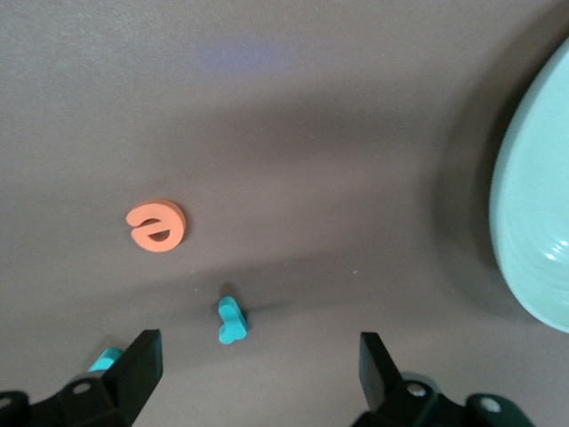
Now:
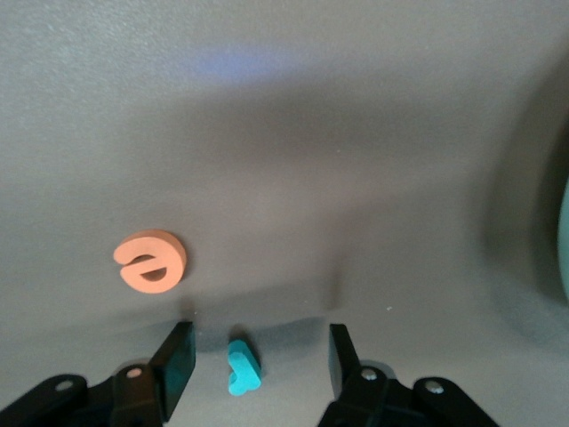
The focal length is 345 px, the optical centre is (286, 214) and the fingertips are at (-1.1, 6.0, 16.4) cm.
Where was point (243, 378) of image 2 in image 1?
[231, 329]
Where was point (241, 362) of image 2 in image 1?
[230, 316]
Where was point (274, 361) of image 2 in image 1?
[258, 317]
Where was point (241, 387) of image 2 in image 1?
[229, 337]
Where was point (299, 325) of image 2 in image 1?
[280, 284]
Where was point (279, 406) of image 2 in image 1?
[263, 356]
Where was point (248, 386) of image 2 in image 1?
[235, 336]
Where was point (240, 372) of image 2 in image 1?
[229, 324]
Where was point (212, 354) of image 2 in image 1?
[206, 308]
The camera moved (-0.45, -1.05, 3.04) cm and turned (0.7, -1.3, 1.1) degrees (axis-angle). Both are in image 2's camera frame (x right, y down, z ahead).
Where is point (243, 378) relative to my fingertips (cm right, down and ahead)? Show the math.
In image 1: (231, 329)
Lens distortion: small
With the camera's turn undone = (231, 329) rotated by (-0.7, 1.3, -1.1) degrees = (241, 334)
Disparity in y = 334 - 378 = -44 px
Pixels from centre = 334 - 214 = 120 px
Depth = (focal length * move down - pixels from centre * move ahead) / disparity = (345 * (-1.05) - 120 * 3.04) / (-44) = (-362.25 - 364.8) / (-44) = -727.05 / (-44) = 16.5 cm
Right of the camera = (x - centre x) * depth / focal length = (243 - 286) * 16.5 / 345 = -2.1 cm
Down from the camera = (y - centre y) * depth / focal length = (378 - 214) * 16.5 / 345 = 7.8 cm
Offset = (right, down, depth) - fingertips = (-2.1, 7.8, 16.5) - (-1.1, 6.0, 16.4) = (-1.0, 1.8, 0.1) cm
Would closing now pinch that exact spot? no
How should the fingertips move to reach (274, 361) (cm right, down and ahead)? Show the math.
In image 1: (258, 317)
Lens distortion: small
With the camera's turn undone = (258, 317) rotated by (-0.7, 1.3, -1.1) degrees = (268, 322)
Disparity in y = 322 - 361 = -39 px
Pixels from centre = 322 - 214 = 108 px
Depth = (focal length * move down - pixels from centre * move ahead) / disparity = (345 * (-1.05) - 108 * 3.04) / (-39) = (-362.25 - 328.32) / (-39) = -690.57 / (-39) = 17.7 cm
Right of the camera = (x - centre x) * depth / focal length = (274 - 286) * 17.7 / 345 = -0.6 cm
Down from the camera = (y - centre y) * depth / focal length = (361 - 214) * 17.7 / 345 = 7.5 cm
Offset = (right, down, depth) - fingertips = (-0.6, 7.5, 17.7) - (-1.1, 6.0, 16.4) = (0.5, 1.5, 1.3) cm
Would closing now pinch that exact spot? maybe
